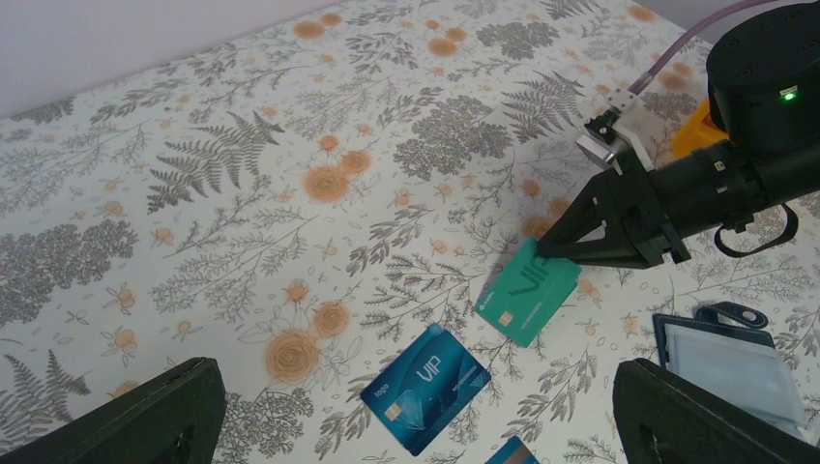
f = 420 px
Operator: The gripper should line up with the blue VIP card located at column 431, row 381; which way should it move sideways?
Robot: right
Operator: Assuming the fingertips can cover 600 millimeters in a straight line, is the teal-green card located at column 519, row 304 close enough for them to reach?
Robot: yep
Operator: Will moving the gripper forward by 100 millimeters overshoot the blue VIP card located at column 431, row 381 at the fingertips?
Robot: nope
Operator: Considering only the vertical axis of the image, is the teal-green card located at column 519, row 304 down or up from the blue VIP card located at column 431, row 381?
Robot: up
